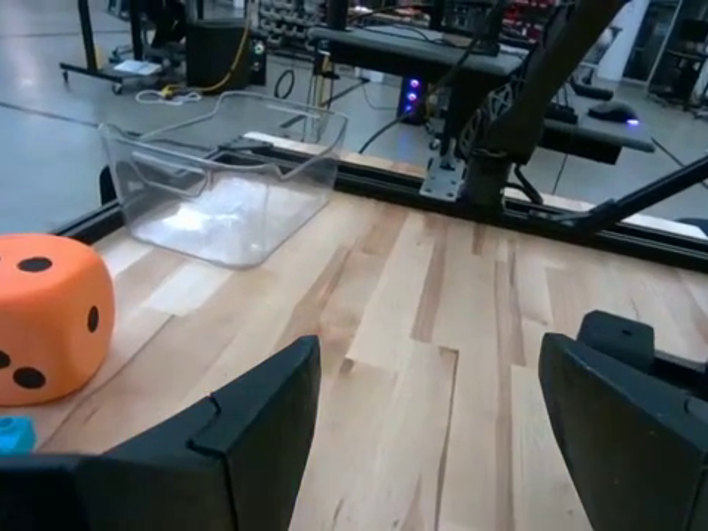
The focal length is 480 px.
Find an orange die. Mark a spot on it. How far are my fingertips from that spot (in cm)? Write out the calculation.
Where the fingertips would meet: pixel (435, 353), depth ≈ 11.0 cm
Orange die: pixel (14, 294), depth ≈ 25.9 cm
Ahead = object depth - fingertip depth = 25.9 - 11.0 = 14.9 cm
Right of the fingertips ≈ -21.7 cm
Down from the fingertips ≈ -0.6 cm
Total distance = sqrt(ahead^2 + right^2 + down^2) = sqrt(14.9^2 + (-21.7)^2 + (-0.6)^2) = 26.3 cm
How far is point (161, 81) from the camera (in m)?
3.79
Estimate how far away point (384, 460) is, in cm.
29.6
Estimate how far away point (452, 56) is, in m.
1.01
